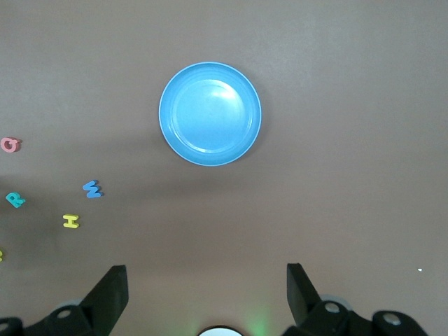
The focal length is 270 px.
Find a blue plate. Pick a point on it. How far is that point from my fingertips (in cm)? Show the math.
Where the fingertips would meet: pixel (207, 267), depth ≈ 16.4 cm
Blue plate: pixel (211, 108), depth ≈ 53.3 cm
Forward = object depth - fingertip depth = 53.3 - 16.4 = 36.9 cm
Right of the fingertips ≈ -1.7 cm
Down from the fingertips ≈ -18.0 cm
Straight-line distance = √(forward² + right² + down²) = √(36.9² + (-1.7)² + (-18.0)²) = 41.1 cm
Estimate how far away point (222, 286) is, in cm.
65.0
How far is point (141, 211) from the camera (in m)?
0.606
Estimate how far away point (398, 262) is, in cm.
60.9
